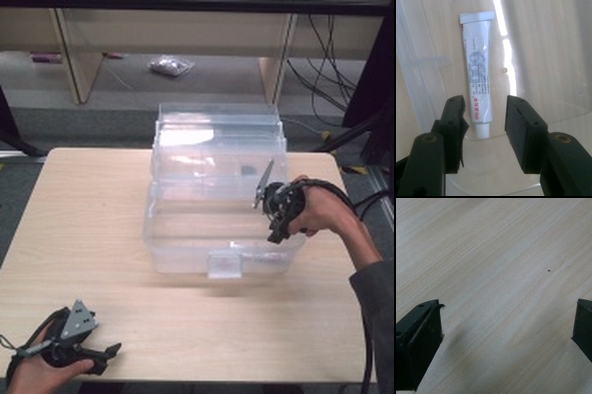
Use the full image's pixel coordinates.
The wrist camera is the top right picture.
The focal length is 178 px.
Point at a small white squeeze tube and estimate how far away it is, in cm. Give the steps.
Pixel: (477, 69)
Endpoints: (477, 12), (477, 137)
Size in pixels = 137 − 12 = 125 px
True size ≈ 12.5 cm
Depth = focal length × true size ÷ size in pixels = 178 × 12.5 ÷ 125 = 17.8 cm
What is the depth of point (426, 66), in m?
0.191
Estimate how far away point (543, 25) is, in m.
0.189
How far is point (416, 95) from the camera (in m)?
0.196
